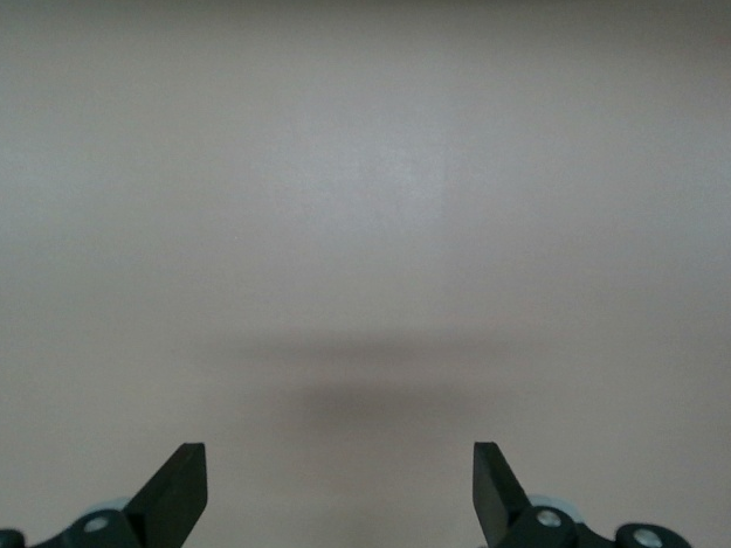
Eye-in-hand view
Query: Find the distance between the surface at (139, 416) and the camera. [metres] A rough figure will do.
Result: 0.62
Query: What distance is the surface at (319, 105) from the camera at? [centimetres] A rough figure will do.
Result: 58
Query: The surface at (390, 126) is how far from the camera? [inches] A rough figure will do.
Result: 23
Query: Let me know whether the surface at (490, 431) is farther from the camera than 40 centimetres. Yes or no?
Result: yes
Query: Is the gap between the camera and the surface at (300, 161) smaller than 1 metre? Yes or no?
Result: yes
